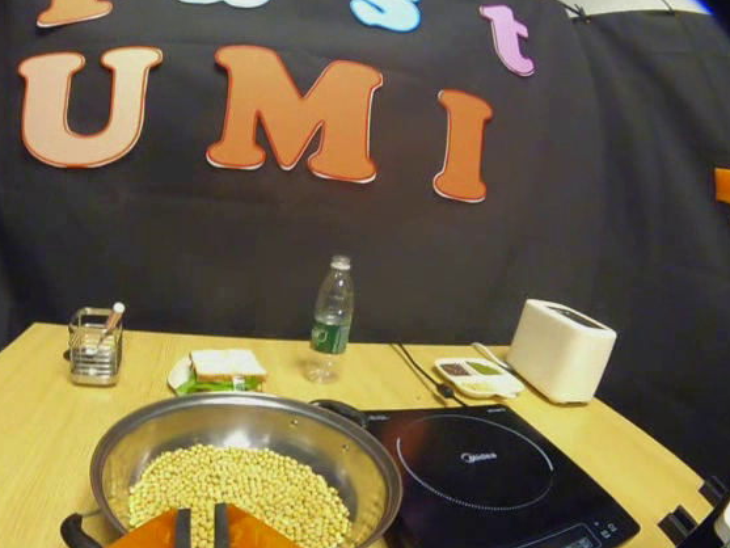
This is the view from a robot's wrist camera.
Length of the straight line joining the utensil holder at <95, 346> and the plate at <181, 375>? Report lengths in millimetres. Reply in plain English.
The utensil holder at <95, 346> and the plate at <181, 375> are 151 millimetres apart.
Would the plate at <181, 375> be farther from the viewpoint than the black induction cooktop at <488, 475>?
yes
So how far away from us is the utensil holder at <95, 346> in this picture? Report lengths in millimetres. Reply in plain English.
From the viewpoint of this photo, the utensil holder at <95, 346> is 481 millimetres away.
Less than 400 millimetres between the lens and the surface at <413, 125>?
no
Please determine how far apart the black induction cooktop at <488, 475> and the steel pot at <363, 468> are. Report lengths in millimetres. Reply in plain English.
The black induction cooktop at <488, 475> and the steel pot at <363, 468> are 151 millimetres apart.
